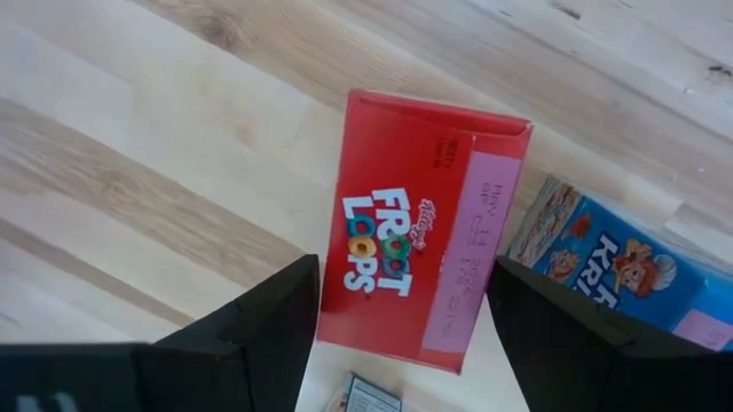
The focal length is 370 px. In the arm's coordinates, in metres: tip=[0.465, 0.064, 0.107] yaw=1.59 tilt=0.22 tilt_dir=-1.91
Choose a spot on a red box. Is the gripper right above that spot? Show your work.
Red box: pixel (418, 229)
Spot straight below the gripper: (407, 272)
Gap right in the picture ≈ 0.003 m
Gap up in the picture ≈ 0.018 m
Picture right, in the arm's axes = (cos(yaw), sin(yaw)) = (cos(1.59), sin(1.59)) = (-0.019, 1.000)
Picture up, in the arm's axes = (-sin(yaw), cos(yaw)) = (-1.000, -0.019)
Move = gap right · picture right + gap up · picture up = 0.003 · (-0.019, 1.000) + 0.018 · (-1.000, -0.019) = (-0.018, 0.003) m
New position = tip + move = (0.465, 0.064) + (-0.018, 0.003) = (0.447, 0.067) m
Length of the move = √((-0.018)² + 0.003²) = 0.018 m
Lined up (within 0.02 m)? 0.018 < 0.02, so yes
